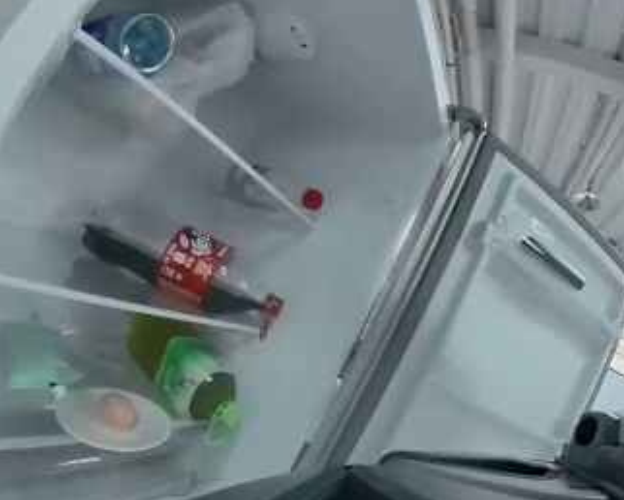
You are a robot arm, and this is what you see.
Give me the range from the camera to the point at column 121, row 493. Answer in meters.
I'd say 0.285 meters.
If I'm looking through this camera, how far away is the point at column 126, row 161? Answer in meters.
I'd say 0.511 meters.
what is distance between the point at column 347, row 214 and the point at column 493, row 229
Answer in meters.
Around 0.233 meters, point to point.
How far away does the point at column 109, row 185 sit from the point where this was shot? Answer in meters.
About 0.497 meters.
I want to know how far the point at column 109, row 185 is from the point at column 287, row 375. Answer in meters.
They're about 0.463 meters apart.
